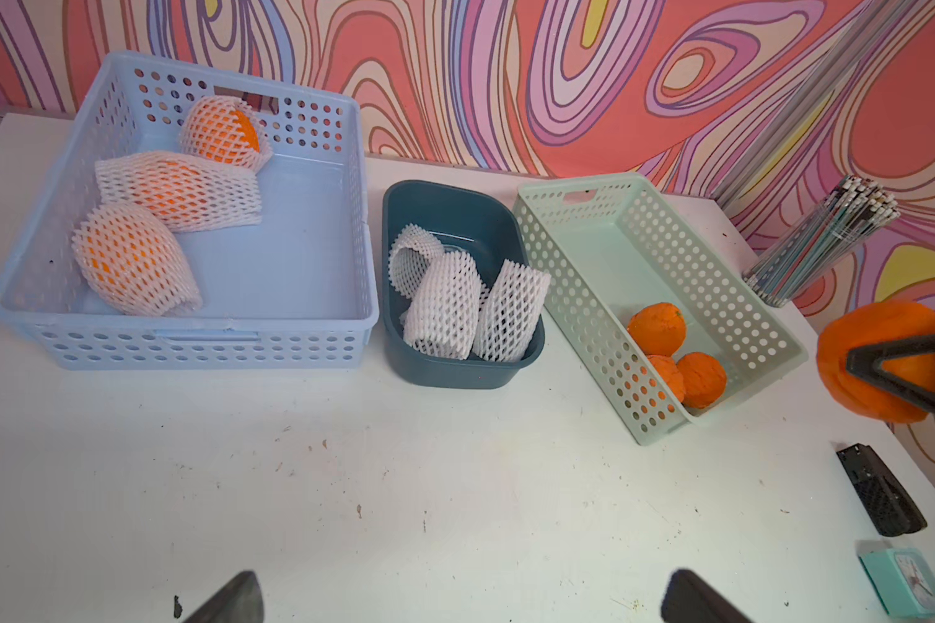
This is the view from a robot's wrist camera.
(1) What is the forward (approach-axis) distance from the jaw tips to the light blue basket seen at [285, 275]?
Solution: Estimated 375 mm.
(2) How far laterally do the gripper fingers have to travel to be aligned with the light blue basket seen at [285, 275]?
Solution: Around 191 mm left.
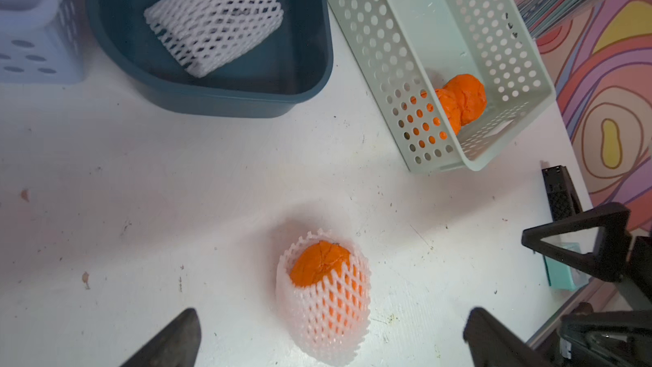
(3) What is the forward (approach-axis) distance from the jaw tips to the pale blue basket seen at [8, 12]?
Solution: Estimated 81 mm.
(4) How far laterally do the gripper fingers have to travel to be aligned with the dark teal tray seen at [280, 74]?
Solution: Around 53 mm left.
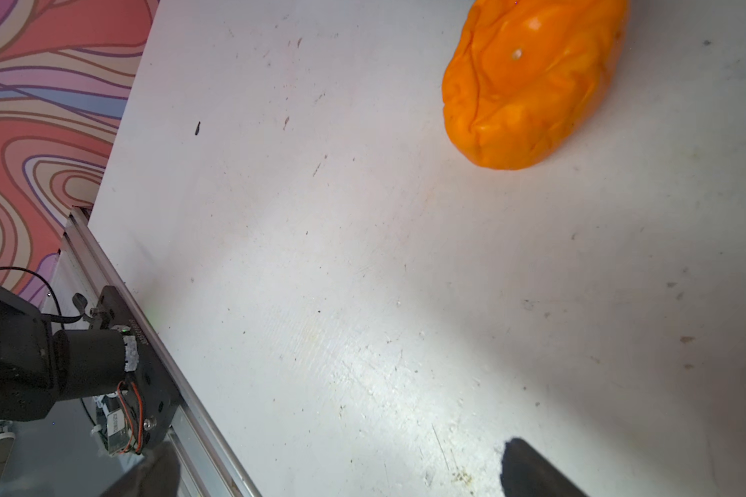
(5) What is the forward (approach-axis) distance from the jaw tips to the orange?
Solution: Estimated 92 mm.
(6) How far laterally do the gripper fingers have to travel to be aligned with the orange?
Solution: Around 75 mm right.
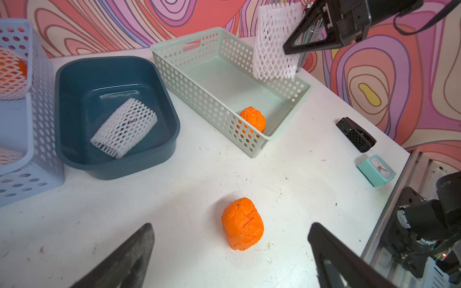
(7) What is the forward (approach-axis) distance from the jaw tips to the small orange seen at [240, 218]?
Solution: Estimated 96 mm.
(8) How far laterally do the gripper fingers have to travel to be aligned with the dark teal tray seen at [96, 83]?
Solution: Around 289 mm left.
